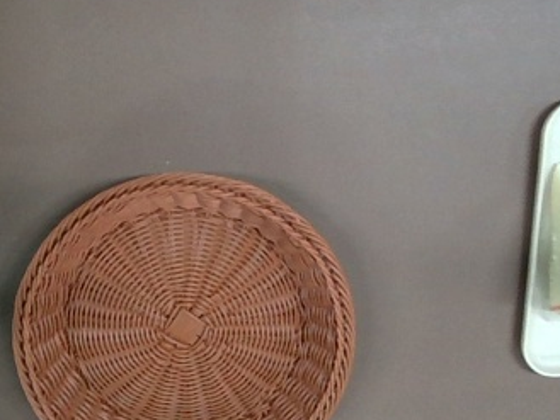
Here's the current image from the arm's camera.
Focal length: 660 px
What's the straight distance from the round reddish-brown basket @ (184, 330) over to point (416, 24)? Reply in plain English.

Around 33.7 cm, point to point.

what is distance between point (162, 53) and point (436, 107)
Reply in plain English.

Just about 24.5 cm.

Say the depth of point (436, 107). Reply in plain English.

60.2 cm.

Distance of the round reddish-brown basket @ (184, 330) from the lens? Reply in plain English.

Roughly 59.5 cm from the viewpoint.

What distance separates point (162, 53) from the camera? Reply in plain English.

That's 55.9 cm.

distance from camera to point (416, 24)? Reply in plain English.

About 58.5 cm.

